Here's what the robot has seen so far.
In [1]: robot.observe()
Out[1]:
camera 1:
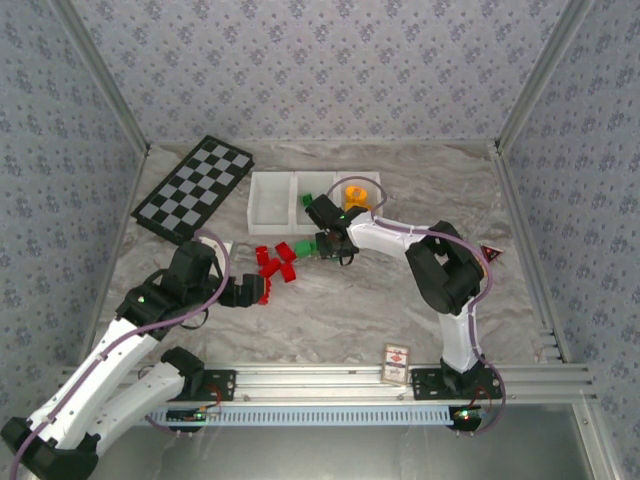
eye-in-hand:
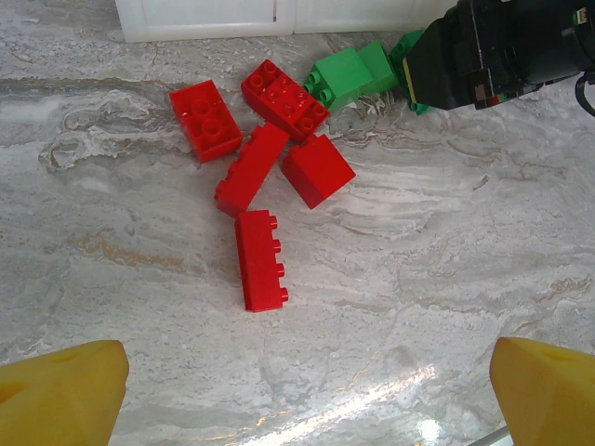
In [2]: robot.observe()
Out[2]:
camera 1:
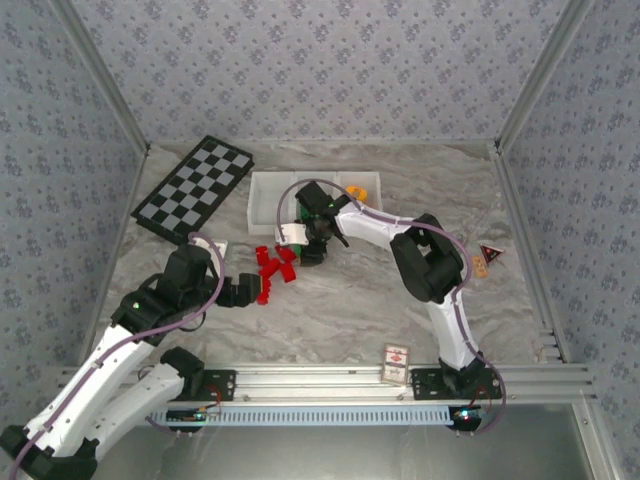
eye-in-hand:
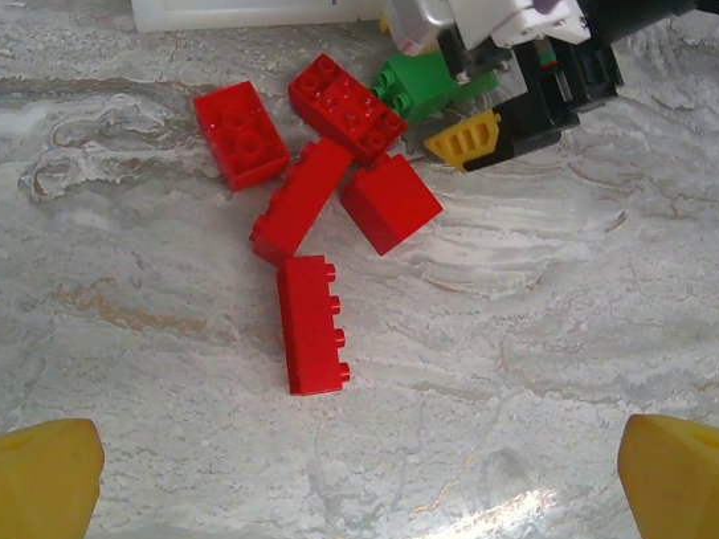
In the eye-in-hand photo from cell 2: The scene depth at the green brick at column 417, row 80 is 28.7 cm.
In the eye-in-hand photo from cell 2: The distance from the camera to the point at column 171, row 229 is 26.1 cm.
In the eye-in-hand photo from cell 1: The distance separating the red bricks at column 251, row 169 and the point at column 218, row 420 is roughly 16.3 cm.
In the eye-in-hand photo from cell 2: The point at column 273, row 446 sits 25.2 cm from the camera.
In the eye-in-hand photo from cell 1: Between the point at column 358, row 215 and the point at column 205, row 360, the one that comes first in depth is the point at column 205, row 360.
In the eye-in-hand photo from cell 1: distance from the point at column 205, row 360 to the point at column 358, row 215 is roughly 15.4 cm
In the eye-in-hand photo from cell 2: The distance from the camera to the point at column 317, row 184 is 25.6 cm.
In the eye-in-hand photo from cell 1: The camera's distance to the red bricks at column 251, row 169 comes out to 24.1 cm.
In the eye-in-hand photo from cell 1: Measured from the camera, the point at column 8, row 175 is 22.7 cm away.
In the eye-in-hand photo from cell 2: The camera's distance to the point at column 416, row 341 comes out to 28.5 cm.
